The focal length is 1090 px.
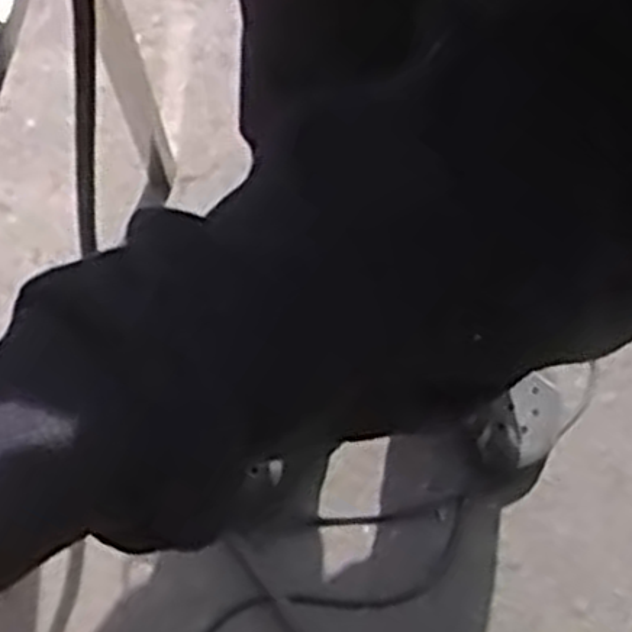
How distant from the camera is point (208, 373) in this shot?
246 mm

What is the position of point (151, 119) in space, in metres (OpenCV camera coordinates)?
(-0.171, -0.203, 1.189)

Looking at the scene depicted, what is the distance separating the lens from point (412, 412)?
10.53 inches

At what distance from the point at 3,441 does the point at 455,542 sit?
0.876 metres

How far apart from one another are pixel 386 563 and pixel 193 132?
1.629 feet

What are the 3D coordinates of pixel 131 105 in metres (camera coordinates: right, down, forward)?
(-0.193, -0.217, 1.192)

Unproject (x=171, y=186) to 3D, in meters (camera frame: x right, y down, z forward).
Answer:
(-0.149, -0.132, 1.169)

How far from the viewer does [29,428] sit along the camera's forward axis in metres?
0.210

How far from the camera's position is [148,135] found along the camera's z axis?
46.59 inches

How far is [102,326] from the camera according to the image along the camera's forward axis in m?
0.245

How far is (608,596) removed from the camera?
101.7 centimetres

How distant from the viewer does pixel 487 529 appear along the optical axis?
103.9 cm

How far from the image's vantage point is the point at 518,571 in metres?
1.025

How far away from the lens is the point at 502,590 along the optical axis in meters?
1.022
